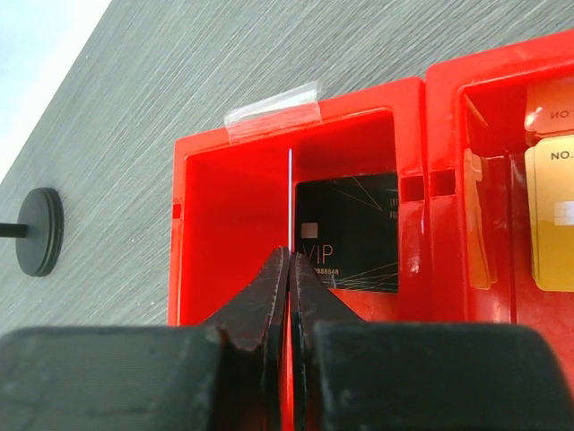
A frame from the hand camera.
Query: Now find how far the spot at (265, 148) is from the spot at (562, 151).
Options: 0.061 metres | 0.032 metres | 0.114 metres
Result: 0.114 metres
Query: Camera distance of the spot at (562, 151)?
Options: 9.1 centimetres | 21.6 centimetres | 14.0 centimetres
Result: 14.0 centimetres
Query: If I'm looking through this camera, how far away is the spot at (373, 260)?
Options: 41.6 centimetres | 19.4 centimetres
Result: 19.4 centimetres
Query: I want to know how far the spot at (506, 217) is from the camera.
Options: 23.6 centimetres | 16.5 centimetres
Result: 16.5 centimetres
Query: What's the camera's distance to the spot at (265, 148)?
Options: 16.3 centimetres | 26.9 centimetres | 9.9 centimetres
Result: 16.3 centimetres
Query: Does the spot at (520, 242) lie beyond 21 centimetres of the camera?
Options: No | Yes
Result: No
